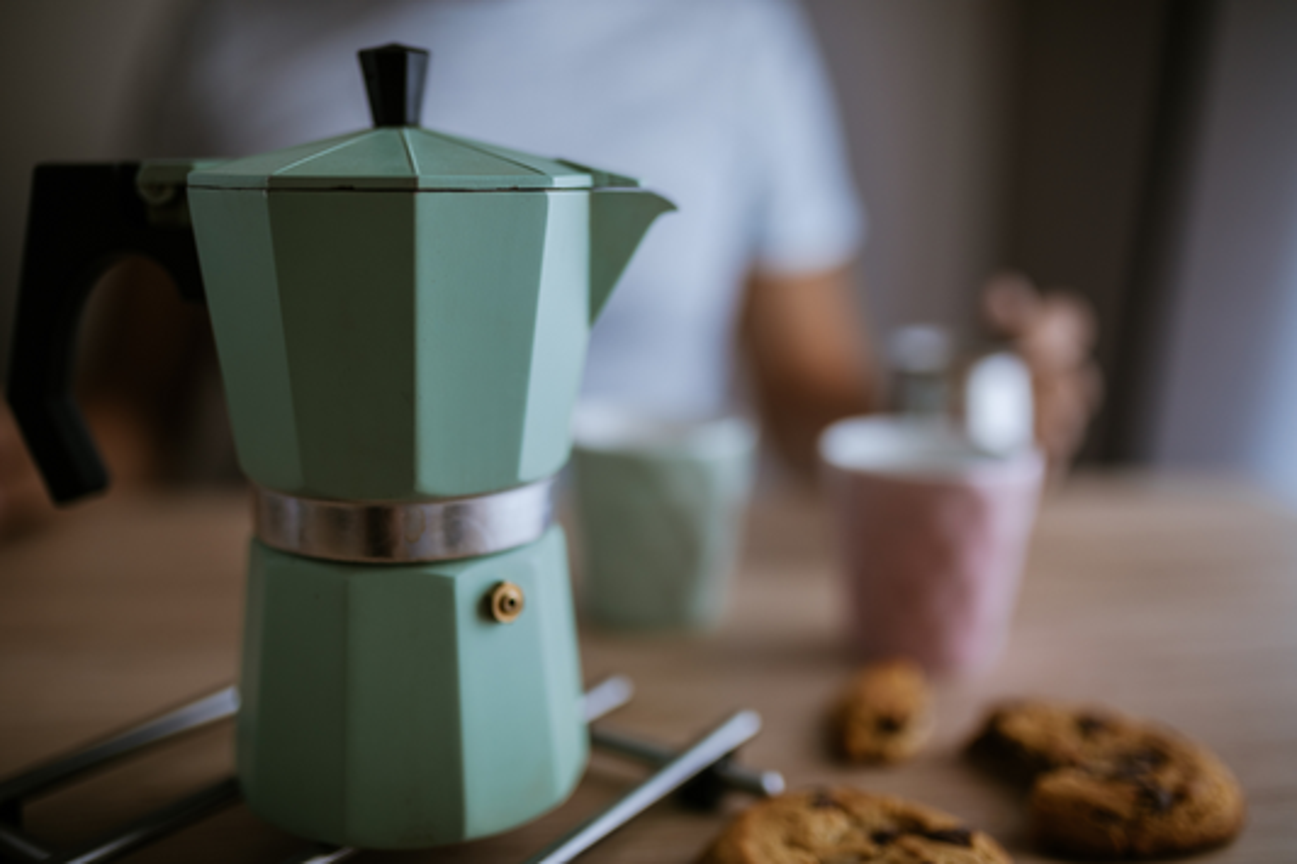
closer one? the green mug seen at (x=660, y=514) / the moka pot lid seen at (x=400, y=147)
the moka pot lid
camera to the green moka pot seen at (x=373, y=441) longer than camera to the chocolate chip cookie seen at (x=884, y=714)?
no
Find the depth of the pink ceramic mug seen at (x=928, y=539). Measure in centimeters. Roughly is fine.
50 cm
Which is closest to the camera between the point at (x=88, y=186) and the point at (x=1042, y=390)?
the point at (x=88, y=186)
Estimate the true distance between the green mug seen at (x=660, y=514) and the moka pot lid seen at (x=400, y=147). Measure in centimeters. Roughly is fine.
23 cm
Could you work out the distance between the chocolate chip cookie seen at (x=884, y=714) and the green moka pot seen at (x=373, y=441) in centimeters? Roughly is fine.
19 cm
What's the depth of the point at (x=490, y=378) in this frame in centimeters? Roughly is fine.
35 cm
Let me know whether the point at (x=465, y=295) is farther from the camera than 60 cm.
no
